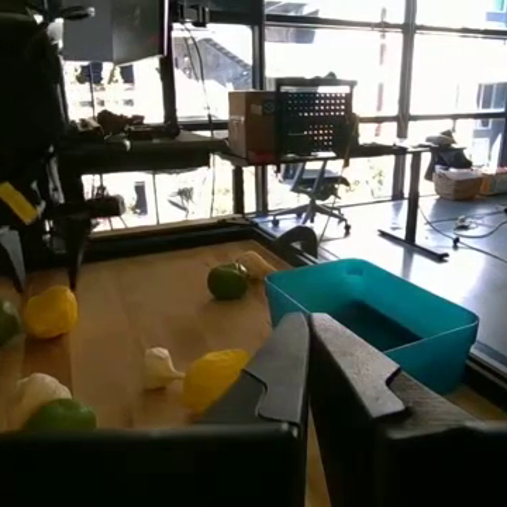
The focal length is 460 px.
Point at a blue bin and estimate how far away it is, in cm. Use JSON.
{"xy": [389, 327], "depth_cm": 48.3}
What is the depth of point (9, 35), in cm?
42.0
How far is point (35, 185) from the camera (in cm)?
41.7
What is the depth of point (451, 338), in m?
0.360
